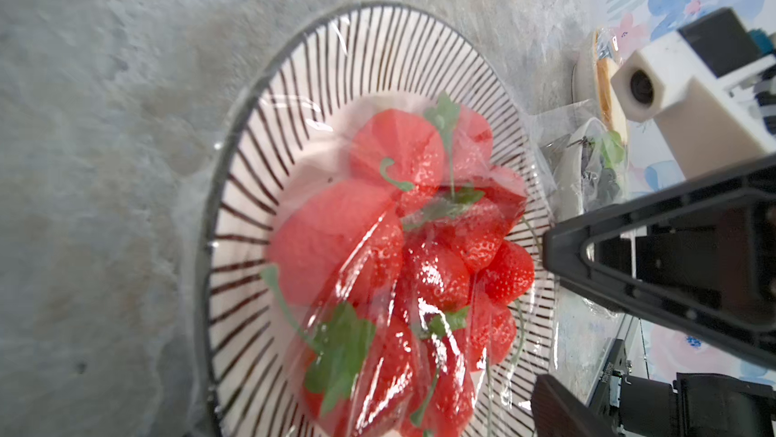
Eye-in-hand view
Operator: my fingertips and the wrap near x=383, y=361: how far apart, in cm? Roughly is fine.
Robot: about 1 cm
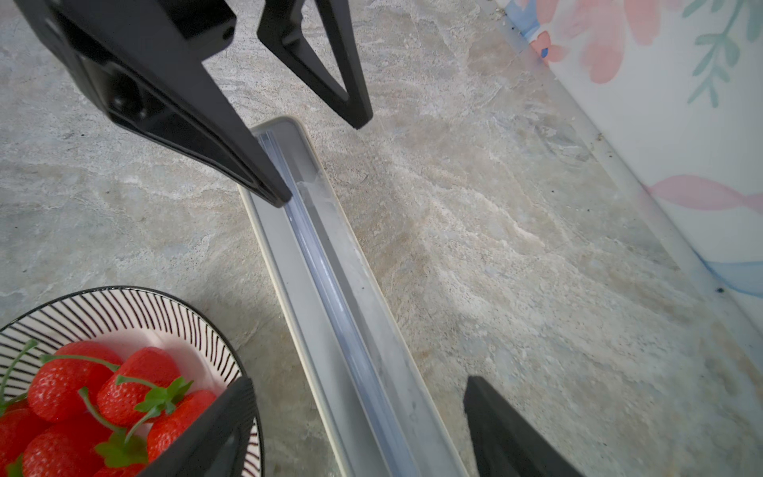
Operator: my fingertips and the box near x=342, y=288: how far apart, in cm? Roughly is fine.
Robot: about 5 cm
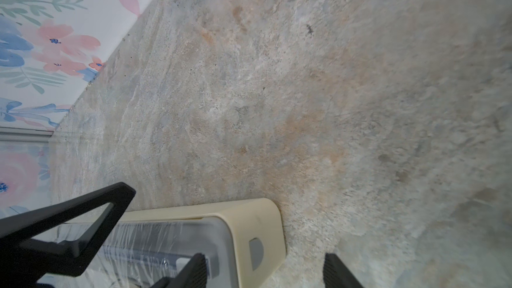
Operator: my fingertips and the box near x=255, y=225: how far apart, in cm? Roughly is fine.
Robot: about 3 cm
